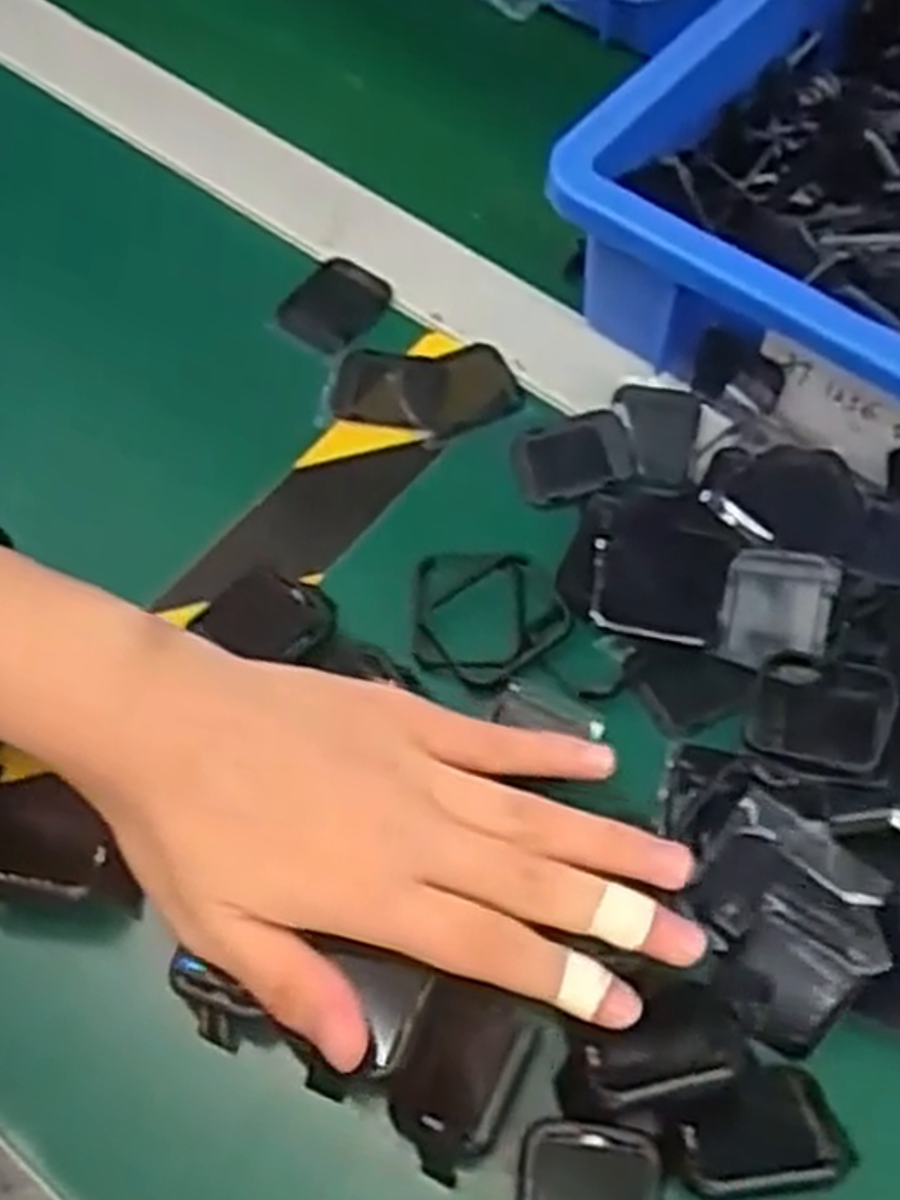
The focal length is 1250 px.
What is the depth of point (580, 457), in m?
0.444
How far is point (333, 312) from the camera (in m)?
0.486
